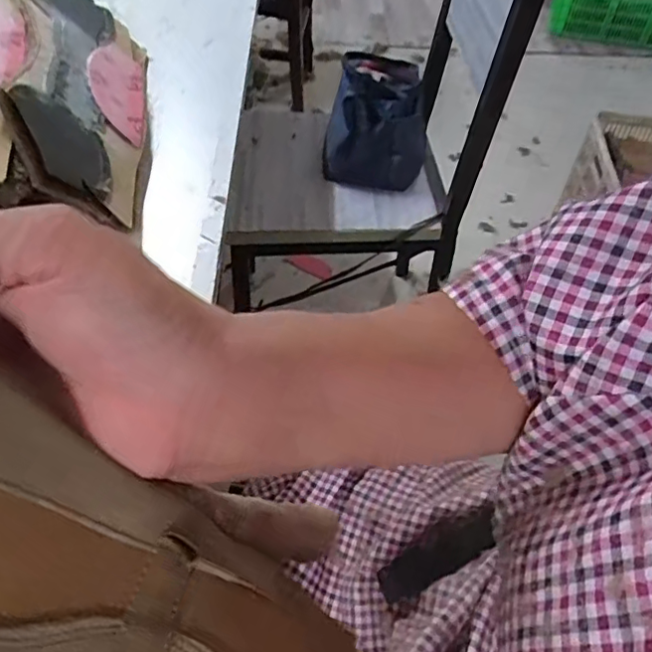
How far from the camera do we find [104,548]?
17.8 centimetres

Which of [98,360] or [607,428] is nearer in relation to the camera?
[98,360]

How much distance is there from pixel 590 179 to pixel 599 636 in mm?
1361

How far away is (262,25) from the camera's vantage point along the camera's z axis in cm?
231.5

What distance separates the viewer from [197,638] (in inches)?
7.85

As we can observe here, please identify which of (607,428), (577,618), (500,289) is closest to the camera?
(577,618)

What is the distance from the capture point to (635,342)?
9.26 inches

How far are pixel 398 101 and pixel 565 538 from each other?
87.1 centimetres

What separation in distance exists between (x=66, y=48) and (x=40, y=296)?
1.613 ft

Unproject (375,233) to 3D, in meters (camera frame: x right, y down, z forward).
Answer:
(0.080, -0.152, 0.969)

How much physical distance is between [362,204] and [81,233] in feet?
2.845

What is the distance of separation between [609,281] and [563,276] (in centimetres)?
2.0

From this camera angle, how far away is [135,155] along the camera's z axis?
0.535 meters

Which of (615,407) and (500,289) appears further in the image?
(500,289)

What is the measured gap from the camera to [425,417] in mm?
260

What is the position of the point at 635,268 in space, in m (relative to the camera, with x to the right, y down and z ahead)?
(0.137, -0.025, 0.263)

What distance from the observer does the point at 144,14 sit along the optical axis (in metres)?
0.778

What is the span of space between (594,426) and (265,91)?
6.165ft

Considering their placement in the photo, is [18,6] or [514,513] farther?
[18,6]

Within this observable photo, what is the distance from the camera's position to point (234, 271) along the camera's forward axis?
3.339 ft

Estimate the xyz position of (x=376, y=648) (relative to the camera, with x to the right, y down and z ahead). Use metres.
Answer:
(0.041, 0.261, 0.480)

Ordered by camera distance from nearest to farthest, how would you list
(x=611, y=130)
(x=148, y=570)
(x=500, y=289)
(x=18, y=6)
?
(x=148, y=570)
(x=500, y=289)
(x=18, y=6)
(x=611, y=130)

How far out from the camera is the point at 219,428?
0.627 ft
